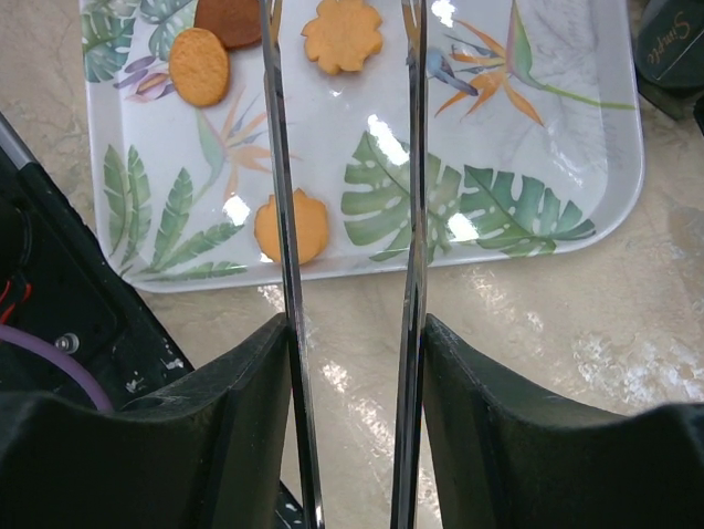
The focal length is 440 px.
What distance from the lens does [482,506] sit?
72 mm

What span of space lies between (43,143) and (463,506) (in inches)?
13.23

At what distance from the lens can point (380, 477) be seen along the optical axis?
0.807 ft

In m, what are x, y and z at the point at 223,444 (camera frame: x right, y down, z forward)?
(-0.021, 0.030, 0.072)

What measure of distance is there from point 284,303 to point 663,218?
0.696ft

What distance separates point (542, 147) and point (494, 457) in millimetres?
209

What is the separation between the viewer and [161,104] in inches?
10.77

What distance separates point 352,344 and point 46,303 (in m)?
0.198

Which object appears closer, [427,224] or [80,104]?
[427,224]

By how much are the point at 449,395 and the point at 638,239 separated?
190mm

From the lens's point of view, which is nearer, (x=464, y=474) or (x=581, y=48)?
(x=464, y=474)

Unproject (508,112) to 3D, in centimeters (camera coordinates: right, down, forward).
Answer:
(8.6, -8.3, 23.7)

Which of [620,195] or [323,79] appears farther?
[323,79]

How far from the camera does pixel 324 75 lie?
0.255 meters

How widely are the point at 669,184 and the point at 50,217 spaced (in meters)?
0.371

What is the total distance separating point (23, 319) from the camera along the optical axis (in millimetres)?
281

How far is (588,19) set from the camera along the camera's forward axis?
0.232 meters

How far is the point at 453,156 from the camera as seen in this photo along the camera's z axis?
24.1cm

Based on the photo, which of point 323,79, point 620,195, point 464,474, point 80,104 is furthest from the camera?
point 80,104

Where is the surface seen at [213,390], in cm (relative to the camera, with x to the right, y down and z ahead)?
(-2.6, 2.4, 8.3)

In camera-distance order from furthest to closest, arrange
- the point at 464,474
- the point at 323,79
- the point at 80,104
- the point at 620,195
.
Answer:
the point at 80,104 > the point at 323,79 > the point at 620,195 > the point at 464,474

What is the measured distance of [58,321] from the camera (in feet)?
0.905

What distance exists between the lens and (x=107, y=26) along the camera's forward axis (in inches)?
11.01
